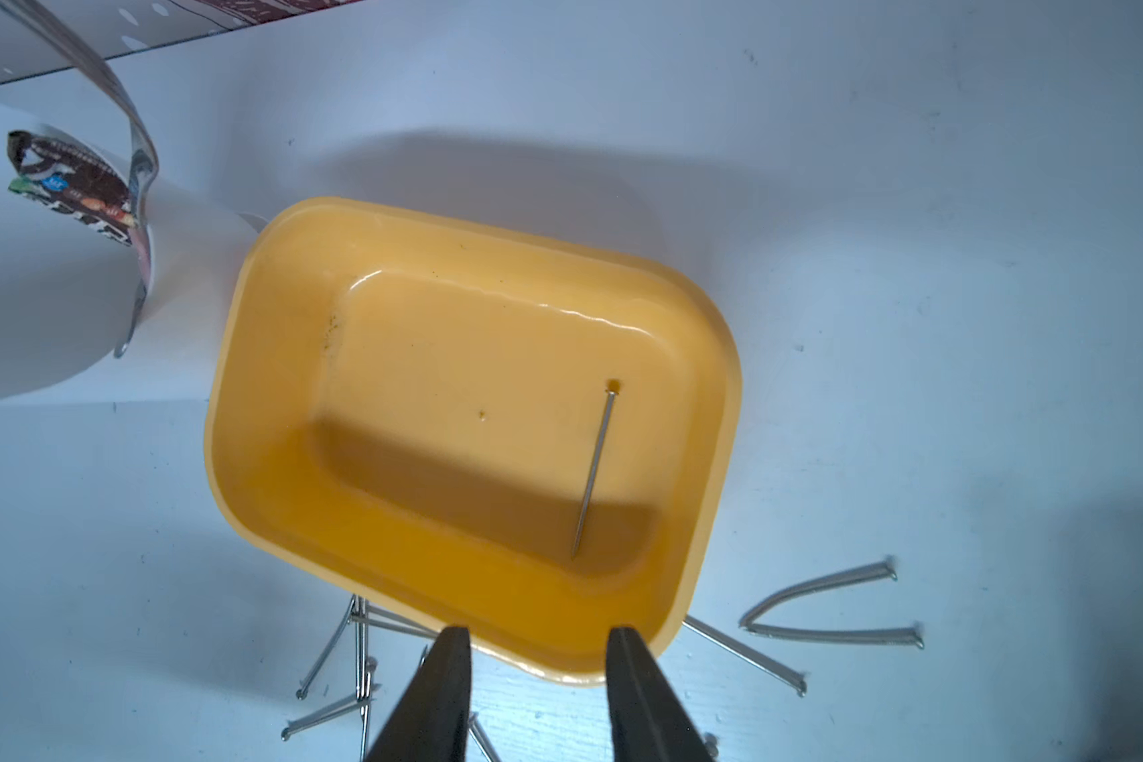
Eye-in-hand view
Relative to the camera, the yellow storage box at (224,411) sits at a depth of 22.4 cm.
